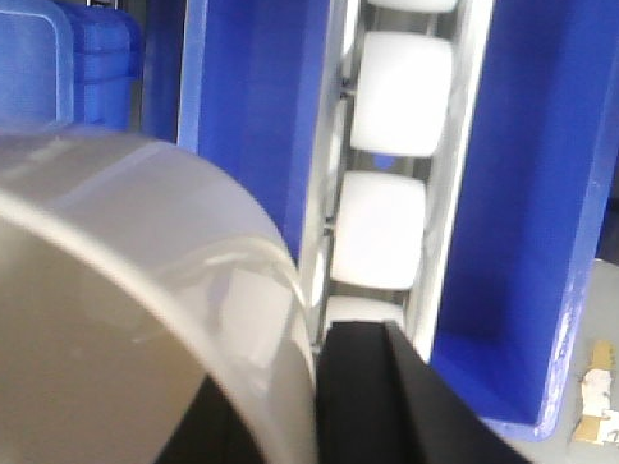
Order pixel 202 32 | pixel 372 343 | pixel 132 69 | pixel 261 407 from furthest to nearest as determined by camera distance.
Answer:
pixel 132 69, pixel 202 32, pixel 372 343, pixel 261 407

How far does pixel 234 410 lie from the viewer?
85 mm

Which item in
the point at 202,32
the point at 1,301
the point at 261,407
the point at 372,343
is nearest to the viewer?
the point at 261,407

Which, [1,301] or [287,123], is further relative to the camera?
[287,123]

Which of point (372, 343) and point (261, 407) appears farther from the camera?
point (372, 343)

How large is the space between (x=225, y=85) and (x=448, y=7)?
17.14 inches

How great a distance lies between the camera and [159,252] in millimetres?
80

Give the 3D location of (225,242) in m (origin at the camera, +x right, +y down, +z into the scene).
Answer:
(-0.013, 0.002, 0.098)

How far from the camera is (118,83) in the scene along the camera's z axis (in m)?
0.607

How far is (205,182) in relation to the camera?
0.369 feet

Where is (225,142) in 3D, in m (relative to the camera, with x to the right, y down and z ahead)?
(-0.081, -0.086, 0.597)

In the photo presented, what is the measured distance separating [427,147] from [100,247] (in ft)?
0.344

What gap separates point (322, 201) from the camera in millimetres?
166

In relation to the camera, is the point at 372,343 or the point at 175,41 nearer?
the point at 372,343

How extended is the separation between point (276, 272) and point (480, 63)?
0.286ft

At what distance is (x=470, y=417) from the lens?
0.084m

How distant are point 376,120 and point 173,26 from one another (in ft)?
1.861

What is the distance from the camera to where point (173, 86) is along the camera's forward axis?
676 millimetres

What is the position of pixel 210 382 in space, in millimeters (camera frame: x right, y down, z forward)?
(-14, 22, 91)

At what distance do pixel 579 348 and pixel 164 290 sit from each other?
0.887 m

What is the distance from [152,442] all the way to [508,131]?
55.5 cm

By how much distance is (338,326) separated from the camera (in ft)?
0.377

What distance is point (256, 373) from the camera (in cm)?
8.1
